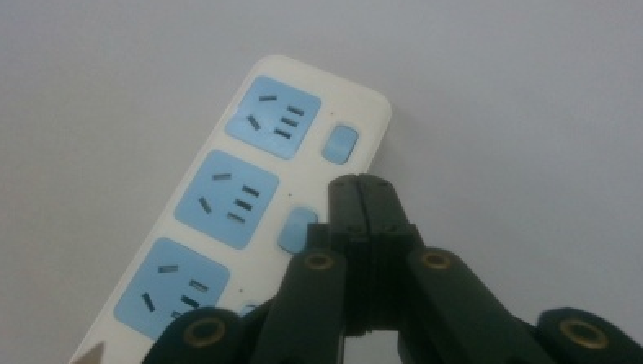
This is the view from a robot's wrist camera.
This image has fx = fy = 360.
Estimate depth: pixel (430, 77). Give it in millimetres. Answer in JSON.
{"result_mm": 200}
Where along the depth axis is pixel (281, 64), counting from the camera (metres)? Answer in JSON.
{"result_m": 0.17}
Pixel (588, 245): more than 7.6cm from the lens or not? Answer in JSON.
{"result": true}
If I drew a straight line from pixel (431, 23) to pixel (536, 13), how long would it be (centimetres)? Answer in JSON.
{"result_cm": 7}
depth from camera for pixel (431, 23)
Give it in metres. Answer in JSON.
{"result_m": 0.21}
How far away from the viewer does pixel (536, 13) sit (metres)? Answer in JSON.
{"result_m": 0.21}
